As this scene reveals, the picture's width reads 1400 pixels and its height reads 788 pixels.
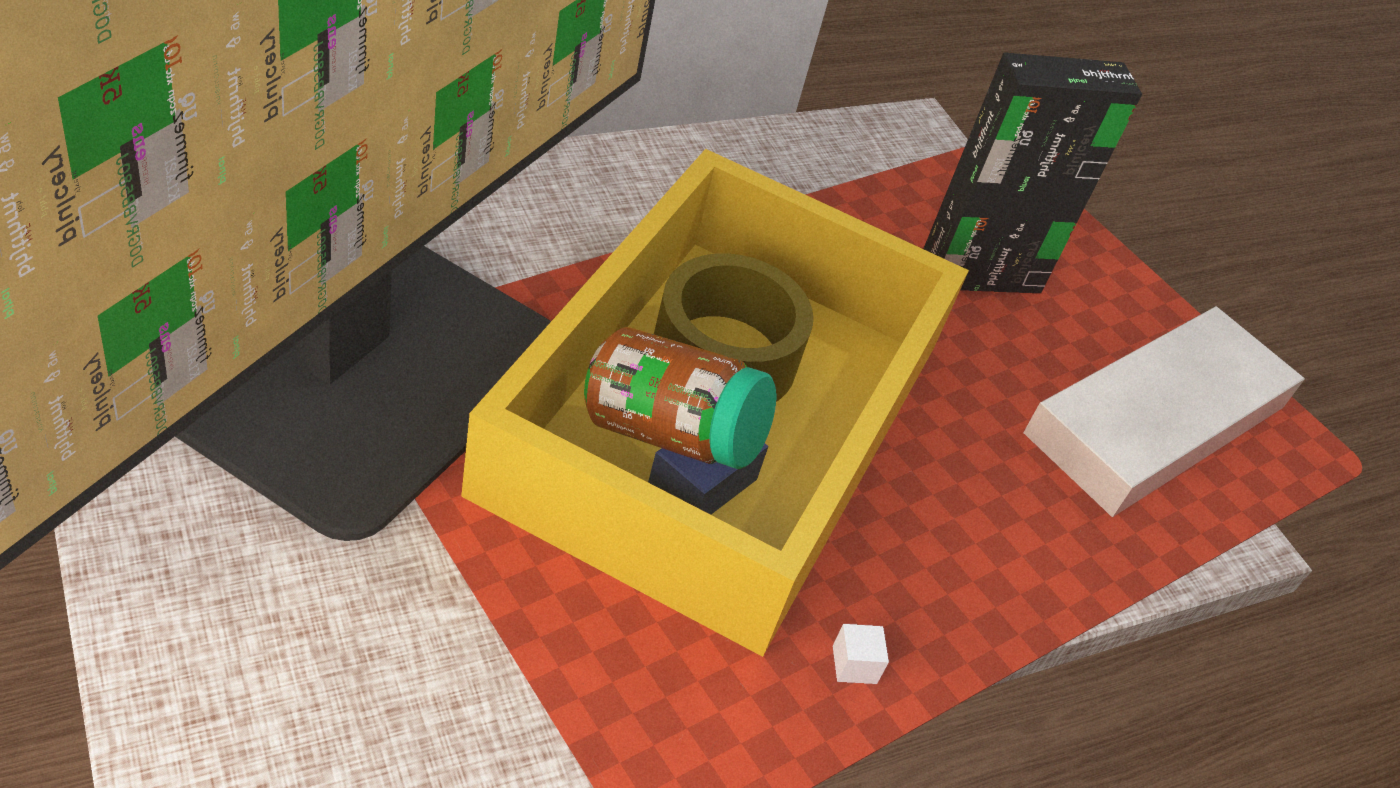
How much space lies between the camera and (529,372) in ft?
2.593

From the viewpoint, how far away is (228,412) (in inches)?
31.99

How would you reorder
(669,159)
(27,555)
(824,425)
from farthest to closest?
(27,555) → (669,159) → (824,425)

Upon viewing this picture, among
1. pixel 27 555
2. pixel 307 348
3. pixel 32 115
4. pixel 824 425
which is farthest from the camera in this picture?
pixel 27 555

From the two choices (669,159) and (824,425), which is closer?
(824,425)

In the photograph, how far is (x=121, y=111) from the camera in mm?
553

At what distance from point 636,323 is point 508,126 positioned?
0.163 meters

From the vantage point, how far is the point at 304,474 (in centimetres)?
79.3

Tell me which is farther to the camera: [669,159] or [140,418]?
[669,159]

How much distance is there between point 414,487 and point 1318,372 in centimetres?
167.2

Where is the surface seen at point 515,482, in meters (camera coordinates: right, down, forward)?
(-0.104, 0.050, 0.783)

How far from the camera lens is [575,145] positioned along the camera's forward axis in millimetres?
1061

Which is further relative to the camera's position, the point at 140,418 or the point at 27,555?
the point at 27,555

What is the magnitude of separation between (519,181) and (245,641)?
0.422 metres

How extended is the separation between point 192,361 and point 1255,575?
2.162 ft

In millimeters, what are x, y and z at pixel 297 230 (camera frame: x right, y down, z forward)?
(-205, -83, 706)

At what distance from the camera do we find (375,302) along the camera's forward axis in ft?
2.750

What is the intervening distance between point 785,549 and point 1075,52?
6.761 feet

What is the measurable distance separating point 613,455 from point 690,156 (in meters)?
0.319

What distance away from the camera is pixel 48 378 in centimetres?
59.7

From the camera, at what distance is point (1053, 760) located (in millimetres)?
1528

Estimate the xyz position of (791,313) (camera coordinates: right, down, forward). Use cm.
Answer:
(6.0, -5.3, 91.2)

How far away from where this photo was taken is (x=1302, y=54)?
2718 millimetres
